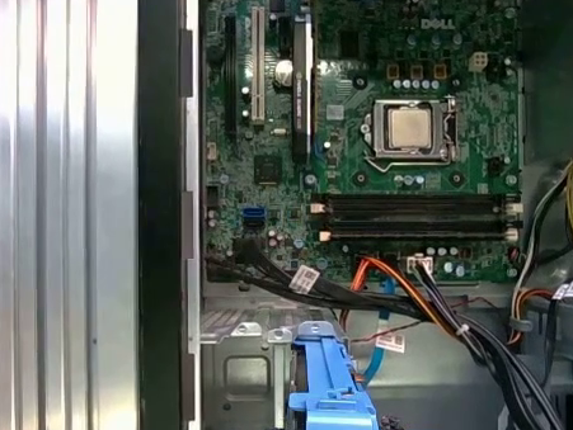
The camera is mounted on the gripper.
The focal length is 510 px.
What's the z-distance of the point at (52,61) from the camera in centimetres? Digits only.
41.8
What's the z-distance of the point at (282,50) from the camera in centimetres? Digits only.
39.4
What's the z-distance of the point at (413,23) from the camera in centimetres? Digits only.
40.1
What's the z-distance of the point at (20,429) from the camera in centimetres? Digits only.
39.6
